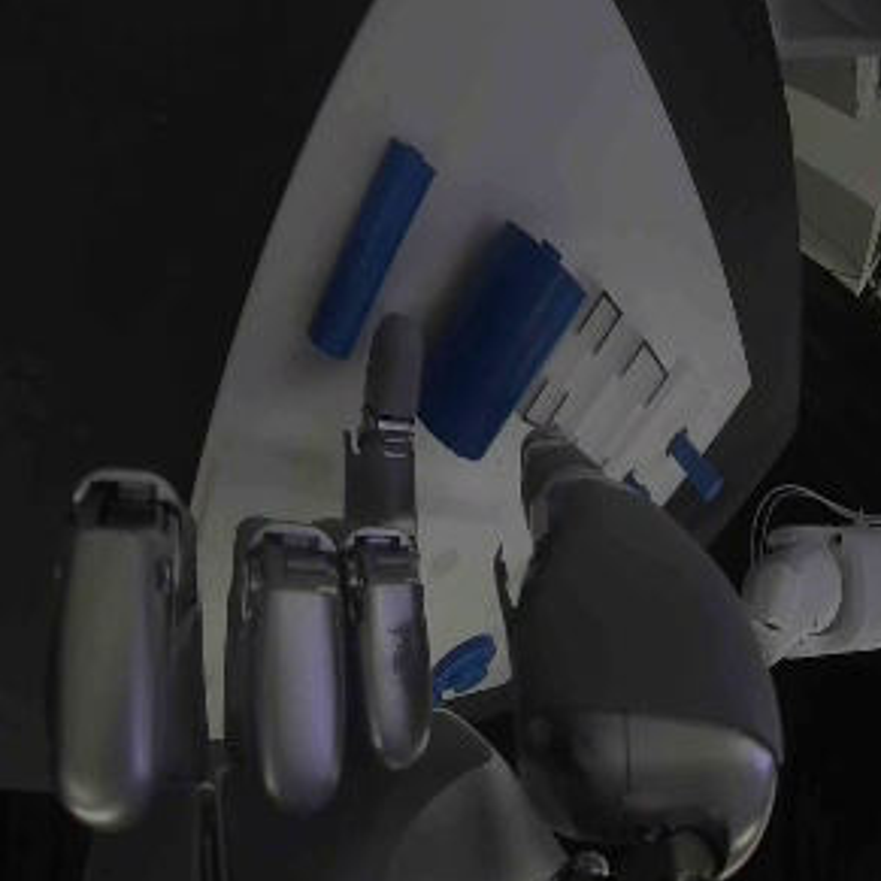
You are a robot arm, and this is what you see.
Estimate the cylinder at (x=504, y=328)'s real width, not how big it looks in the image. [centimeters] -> 3.3 centimeters
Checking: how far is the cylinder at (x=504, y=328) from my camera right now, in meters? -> 0.118 meters
